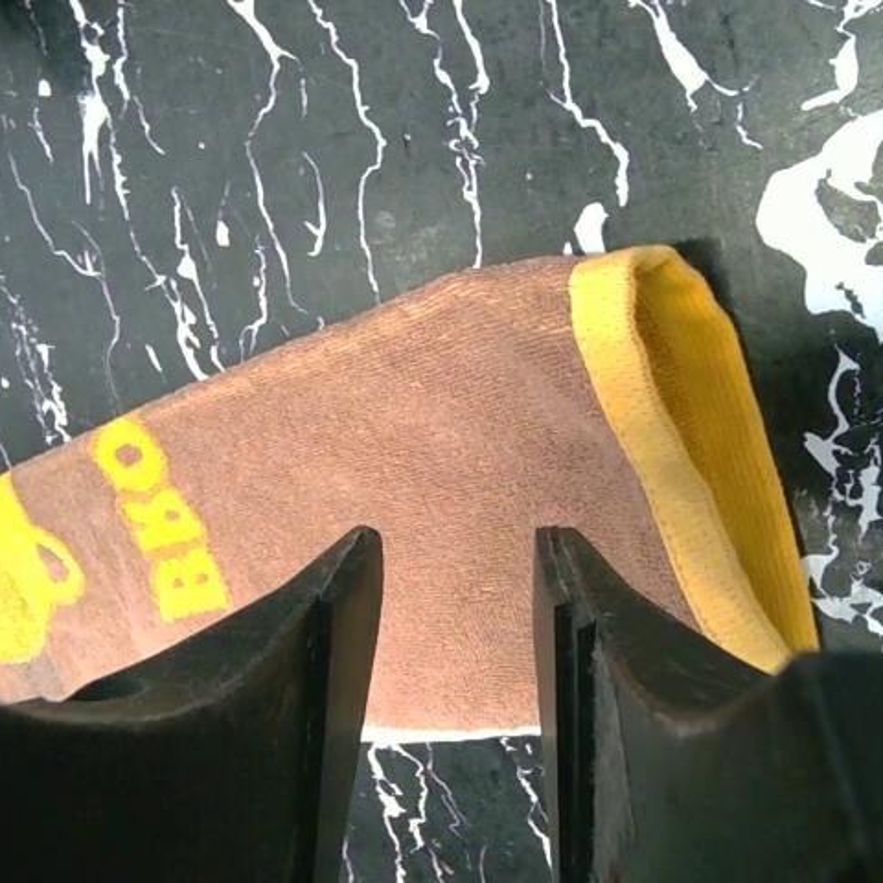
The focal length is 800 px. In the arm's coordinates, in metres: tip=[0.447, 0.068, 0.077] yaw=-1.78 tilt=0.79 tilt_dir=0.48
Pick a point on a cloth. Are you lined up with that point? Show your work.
Cloth: pixel (528, 403)
Going straight down, the gripper lands at: (579, 466)
Gap right in the image: about -0.012 m
Gap up in the image: about 0.015 m
Image right, in the arm's axes = (cos(yaw), sin(yaw)) = (cos(-1.78), sin(-1.78)) = (-0.208, -0.978)
Image up, in the arm's axes = (-sin(yaw), cos(yaw)) = (0.978, -0.208)
Move = gap right * image right + gap up * image up = -0.012 * (-0.208, -0.978) + 0.015 * (0.978, -0.208) = (0.017, 0.009) m
Goal = tip + move = (0.447, 0.068) + (0.017, 0.009) = (0.464, 0.077) m
Distance to move = sqrt(0.017^2 + 0.009^2) = 0.019 m
Lined up (within 0.02 m)? 0.019 < 0.02, so yes
